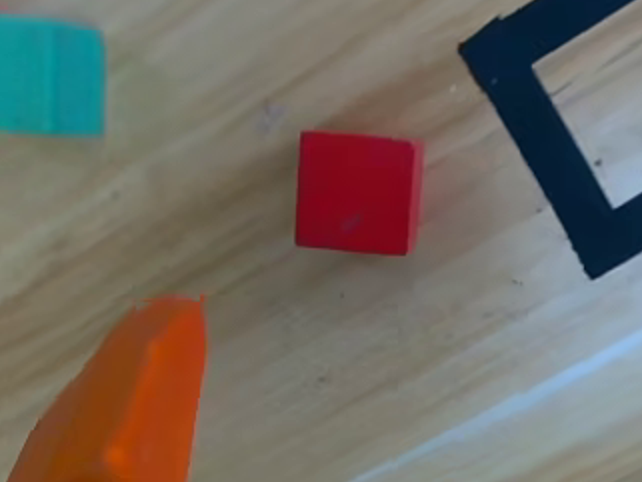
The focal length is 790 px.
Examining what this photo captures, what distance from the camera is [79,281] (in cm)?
34.1

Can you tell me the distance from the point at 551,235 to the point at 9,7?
0.23 metres

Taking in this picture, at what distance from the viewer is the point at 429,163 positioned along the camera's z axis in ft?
1.00

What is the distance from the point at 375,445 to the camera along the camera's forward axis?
323 mm

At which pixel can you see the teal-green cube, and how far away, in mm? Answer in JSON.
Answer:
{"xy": [27, 73], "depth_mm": 289}

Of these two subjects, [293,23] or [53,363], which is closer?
[293,23]

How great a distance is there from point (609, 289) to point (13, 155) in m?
0.25

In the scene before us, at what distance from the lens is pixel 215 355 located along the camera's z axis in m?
0.33

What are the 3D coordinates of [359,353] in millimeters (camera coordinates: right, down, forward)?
(16, 46, 320)

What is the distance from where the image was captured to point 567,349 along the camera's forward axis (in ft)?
0.99

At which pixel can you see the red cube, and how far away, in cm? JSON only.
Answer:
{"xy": [355, 189], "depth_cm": 27.0}

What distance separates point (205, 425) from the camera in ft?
1.11

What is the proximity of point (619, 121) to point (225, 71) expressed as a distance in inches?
6.00

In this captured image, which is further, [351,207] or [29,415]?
[29,415]

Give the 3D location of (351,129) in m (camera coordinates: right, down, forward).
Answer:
(0.012, -0.043, 0.308)

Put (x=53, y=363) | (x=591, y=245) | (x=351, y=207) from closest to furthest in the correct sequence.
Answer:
1. (x=351, y=207)
2. (x=591, y=245)
3. (x=53, y=363)

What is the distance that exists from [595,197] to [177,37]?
0.17 metres

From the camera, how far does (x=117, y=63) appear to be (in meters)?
0.32

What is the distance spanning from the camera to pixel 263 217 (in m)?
0.32
